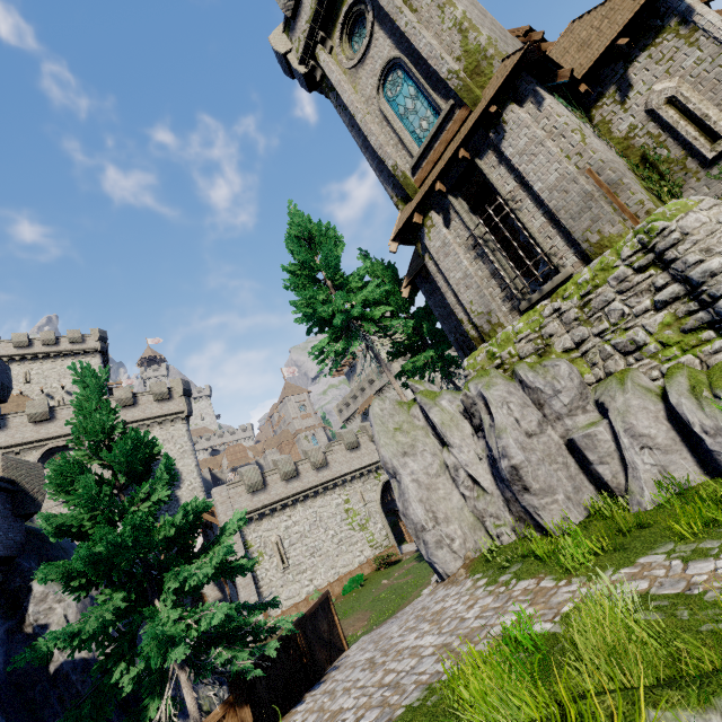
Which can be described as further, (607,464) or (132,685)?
(132,685)

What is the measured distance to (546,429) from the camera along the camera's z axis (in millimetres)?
8883

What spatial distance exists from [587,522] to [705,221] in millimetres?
6488

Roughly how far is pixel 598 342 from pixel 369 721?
8.97 m

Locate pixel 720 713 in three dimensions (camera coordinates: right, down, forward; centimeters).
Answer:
(226, 221, 227)

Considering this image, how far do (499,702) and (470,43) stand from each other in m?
15.8

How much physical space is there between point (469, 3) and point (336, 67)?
585 centimetres

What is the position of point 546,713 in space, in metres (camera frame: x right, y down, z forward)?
(1.54, 2.93, 3.00)

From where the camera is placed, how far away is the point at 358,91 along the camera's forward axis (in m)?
15.7

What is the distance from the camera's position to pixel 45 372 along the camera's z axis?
141 feet

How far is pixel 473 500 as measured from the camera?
1028 centimetres

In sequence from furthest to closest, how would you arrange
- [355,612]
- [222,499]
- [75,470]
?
[222,499] > [355,612] > [75,470]

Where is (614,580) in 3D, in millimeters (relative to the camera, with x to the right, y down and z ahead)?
(3532, 3060, 5035)

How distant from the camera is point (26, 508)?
1266 cm

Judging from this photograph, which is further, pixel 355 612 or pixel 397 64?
pixel 355 612

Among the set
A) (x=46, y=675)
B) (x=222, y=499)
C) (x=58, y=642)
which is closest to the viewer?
(x=58, y=642)

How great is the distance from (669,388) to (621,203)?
4.74 m

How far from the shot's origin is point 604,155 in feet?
30.2

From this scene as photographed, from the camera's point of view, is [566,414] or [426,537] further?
[426,537]

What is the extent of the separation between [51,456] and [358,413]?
42.2m

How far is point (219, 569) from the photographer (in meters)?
9.11

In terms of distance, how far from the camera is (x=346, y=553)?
30500 millimetres

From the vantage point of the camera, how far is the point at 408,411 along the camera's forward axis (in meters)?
14.3
